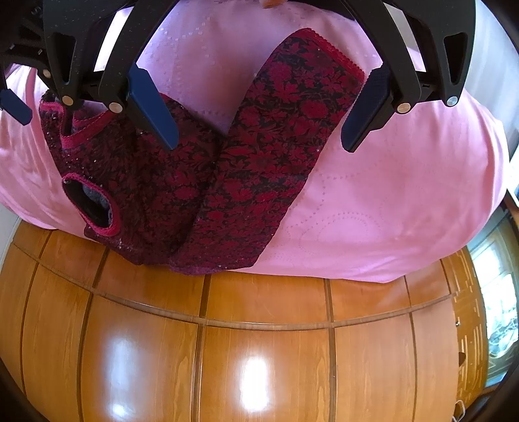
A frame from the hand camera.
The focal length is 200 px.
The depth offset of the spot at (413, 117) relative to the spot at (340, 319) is -35.9cm.
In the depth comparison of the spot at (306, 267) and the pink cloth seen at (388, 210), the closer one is the pink cloth seen at (388, 210).
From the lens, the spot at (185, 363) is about 38.9cm away.
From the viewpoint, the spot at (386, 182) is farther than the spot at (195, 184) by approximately 3.5cm.
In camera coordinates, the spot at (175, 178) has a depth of 20.0cm.
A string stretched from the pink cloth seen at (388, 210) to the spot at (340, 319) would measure 42.4cm.
